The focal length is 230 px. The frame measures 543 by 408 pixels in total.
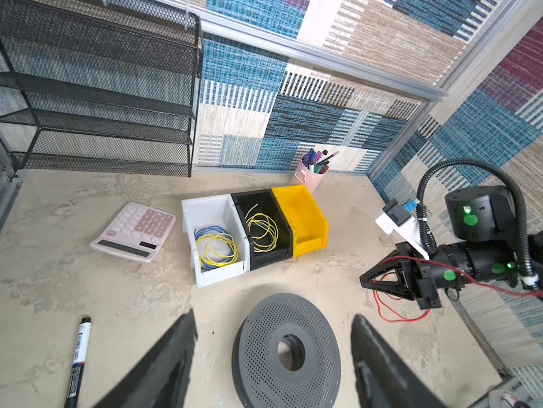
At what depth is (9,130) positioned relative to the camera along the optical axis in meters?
0.506

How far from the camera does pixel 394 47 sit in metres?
0.619

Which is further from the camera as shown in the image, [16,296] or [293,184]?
[293,184]

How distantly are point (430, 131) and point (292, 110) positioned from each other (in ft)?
1.734

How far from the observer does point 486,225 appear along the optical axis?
30.5cm

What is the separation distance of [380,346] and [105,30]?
578 mm

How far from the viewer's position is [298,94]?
66.3cm

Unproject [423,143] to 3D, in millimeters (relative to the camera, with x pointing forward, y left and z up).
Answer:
(838, -568, 213)

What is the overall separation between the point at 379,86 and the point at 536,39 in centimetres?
36.6

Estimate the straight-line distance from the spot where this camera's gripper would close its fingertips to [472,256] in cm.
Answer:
37.1

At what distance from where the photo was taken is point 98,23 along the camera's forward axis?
0.394 metres

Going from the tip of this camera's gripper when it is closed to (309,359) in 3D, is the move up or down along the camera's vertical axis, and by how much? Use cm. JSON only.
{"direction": "down", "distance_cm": 22.2}

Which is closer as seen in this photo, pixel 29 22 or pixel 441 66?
pixel 29 22

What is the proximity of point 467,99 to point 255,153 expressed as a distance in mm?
696

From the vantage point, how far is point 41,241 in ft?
1.528

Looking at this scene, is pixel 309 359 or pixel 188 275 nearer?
pixel 309 359

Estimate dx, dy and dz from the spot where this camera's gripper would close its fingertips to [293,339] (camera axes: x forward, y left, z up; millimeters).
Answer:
(374, -44, -207)

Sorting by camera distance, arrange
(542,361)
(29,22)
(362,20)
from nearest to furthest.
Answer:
(29,22), (362,20), (542,361)

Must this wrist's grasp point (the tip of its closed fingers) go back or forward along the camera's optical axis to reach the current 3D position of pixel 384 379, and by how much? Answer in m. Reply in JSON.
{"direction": "back", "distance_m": 0.022}

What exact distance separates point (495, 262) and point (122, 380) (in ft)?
1.423

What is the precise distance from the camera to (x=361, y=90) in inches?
27.95

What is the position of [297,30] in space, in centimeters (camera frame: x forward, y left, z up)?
(52.6, -6.3, 38.4)

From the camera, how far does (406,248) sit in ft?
1.246

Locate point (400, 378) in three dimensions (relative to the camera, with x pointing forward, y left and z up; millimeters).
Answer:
(67, -38, -47)

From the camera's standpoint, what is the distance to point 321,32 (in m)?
0.543

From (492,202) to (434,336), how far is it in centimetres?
49.7

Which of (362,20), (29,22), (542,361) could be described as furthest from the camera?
(542,361)
